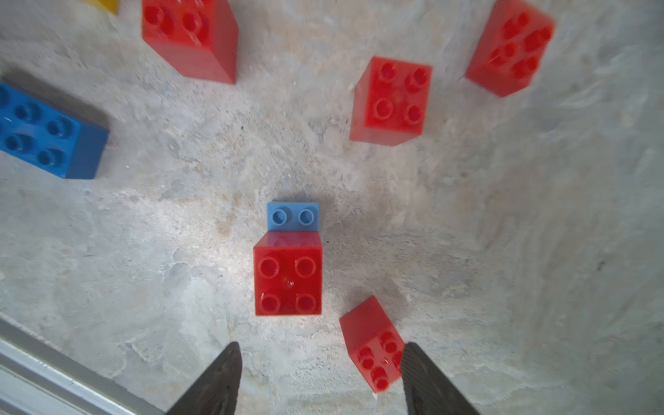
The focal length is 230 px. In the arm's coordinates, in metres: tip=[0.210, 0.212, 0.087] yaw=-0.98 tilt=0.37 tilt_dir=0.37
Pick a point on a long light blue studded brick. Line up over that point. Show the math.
Long light blue studded brick: pixel (293, 216)
Spot straight below the gripper: (315, 281)
Offset right in the picture ≈ -0.014 m
Offset up in the picture ≈ 0.047 m
Picture right, in the arm's axes = (cos(yaw), sin(yaw)) = (cos(-0.98), sin(-0.98)) = (0.557, -0.830)
Picture up, in the arm's axes = (-sin(yaw), cos(yaw)) = (0.830, 0.557)
Move = offset right × picture right + offset up × picture up = -0.014 × (0.557, -0.830) + 0.047 × (0.830, 0.557) = (0.031, 0.038) m
Target = tip + move = (0.210, 0.212) + (0.031, 0.038) = (0.241, 0.250) m
Distance to move = √(0.031² + 0.038²) = 0.049 m
Lined up before the move (within 0.02 m)? 0.049 ≥ 0.02, so no
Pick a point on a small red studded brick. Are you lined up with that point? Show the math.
Small red studded brick: pixel (287, 280)
Spot straight below the gripper: (315, 281)
Offset right in the picture ≈ -0.015 m
Offset up in the picture ≈ 0.023 m
Picture right, in the arm's axes = (cos(yaw), sin(yaw)) = (cos(-0.98), sin(-0.98)) = (0.557, -0.830)
Picture up, in the arm's axes = (-sin(yaw), cos(yaw)) = (0.830, 0.557)
Move = offset right × picture right + offset up × picture up = -0.015 × (0.557, -0.830) + 0.023 × (0.830, 0.557) = (0.011, 0.025) m
Target = tip + move = (0.210, 0.212) + (0.011, 0.025) = (0.221, 0.237) m
Distance to move = √(0.011² + 0.025²) = 0.027 m
Lined up (within 0.02 m)? 0.027 ≥ 0.02, so no
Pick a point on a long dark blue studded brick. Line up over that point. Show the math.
Long dark blue studded brick: pixel (47, 132)
Spot straight below the gripper: (315, 281)
Offset right in the picture ≈ -0.142 m
Offset up in the picture ≈ 0.090 m
Picture right, in the arm's axes = (cos(yaw), sin(yaw)) = (cos(-0.98), sin(-0.98)) = (0.557, -0.830)
Picture up, in the arm's axes = (-sin(yaw), cos(yaw)) = (0.830, 0.557)
Move = offset right × picture right + offset up × picture up = -0.142 × (0.557, -0.830) + 0.090 × (0.830, 0.557) = (-0.004, 0.168) m
Target = tip + move = (0.210, 0.212) + (-0.004, 0.168) = (0.206, 0.380) m
Distance to move = √((-0.004)² + 0.168²) = 0.168 m
Lined up before the move (within 0.02 m)? 0.168 ≥ 0.02, so no
